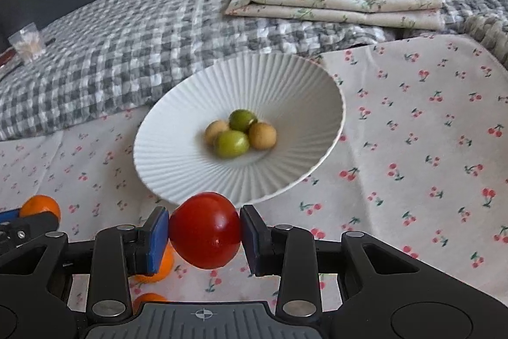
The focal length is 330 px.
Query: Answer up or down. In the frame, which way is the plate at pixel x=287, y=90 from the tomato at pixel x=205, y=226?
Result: Up.
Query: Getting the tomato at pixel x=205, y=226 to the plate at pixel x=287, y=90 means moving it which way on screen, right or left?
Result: Right.
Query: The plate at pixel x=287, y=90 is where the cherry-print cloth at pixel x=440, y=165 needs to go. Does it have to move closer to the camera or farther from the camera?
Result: Farther.
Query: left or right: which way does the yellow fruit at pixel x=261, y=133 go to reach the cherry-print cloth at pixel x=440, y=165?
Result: Right.
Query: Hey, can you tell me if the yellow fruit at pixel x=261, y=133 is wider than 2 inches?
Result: No.
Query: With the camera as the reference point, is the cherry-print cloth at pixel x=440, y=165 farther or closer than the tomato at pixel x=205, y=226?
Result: Farther.
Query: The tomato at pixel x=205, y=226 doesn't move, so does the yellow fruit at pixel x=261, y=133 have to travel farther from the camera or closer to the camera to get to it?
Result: Closer.
